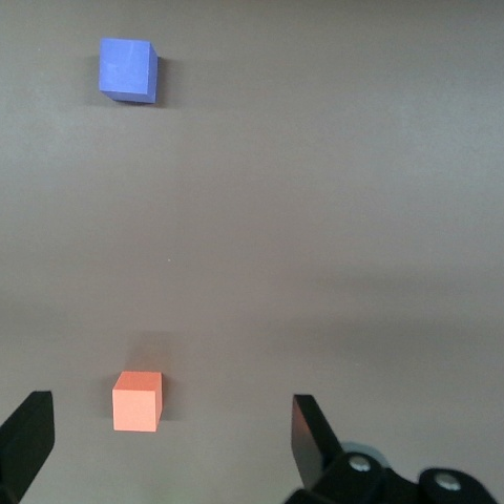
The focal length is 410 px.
> How far is the blue block at (129, 62) displaced sideways from the gripper fingers?
7.4 cm to the left
> Is the orange block at (139, 389) within a radius of 100 cm around the gripper fingertips? Write 1 for yes and 0 for no.
1
> Moving forward 15 cm along where it's aimed, does the hand stay short of the blue block at (129, 62)? Write 1 for yes and 0 for no.
1
> How far above or below the gripper's pointing line is the blue block at (129, 62) in the wrist camera image?
25.0 cm up
